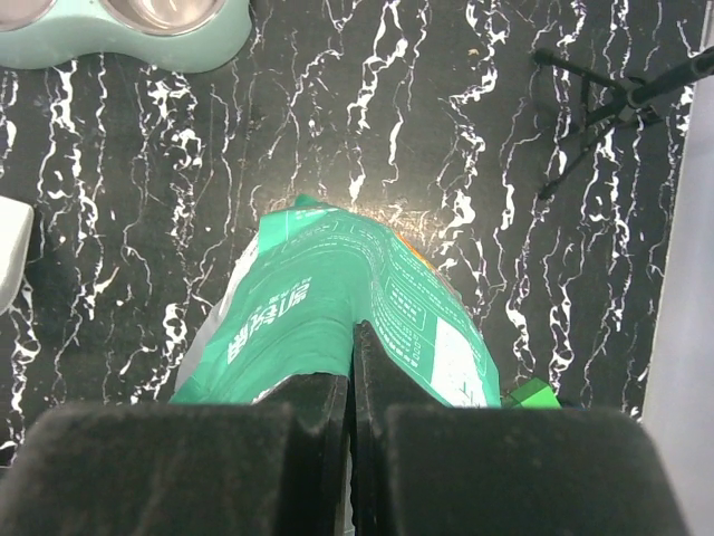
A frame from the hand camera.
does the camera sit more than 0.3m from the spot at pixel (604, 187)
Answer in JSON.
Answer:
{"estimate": true}
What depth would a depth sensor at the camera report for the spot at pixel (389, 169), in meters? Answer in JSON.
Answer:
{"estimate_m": 0.492}
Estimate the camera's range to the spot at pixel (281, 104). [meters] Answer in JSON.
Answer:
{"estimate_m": 0.479}
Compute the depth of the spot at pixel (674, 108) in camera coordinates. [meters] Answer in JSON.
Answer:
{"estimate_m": 0.515}
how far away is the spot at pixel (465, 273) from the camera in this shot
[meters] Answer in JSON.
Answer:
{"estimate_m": 0.505}
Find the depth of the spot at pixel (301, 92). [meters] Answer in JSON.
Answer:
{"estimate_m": 0.480}
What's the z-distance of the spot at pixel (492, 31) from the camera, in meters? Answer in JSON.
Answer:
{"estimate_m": 0.493}
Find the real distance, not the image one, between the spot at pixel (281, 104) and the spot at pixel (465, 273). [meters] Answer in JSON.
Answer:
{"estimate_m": 0.280}
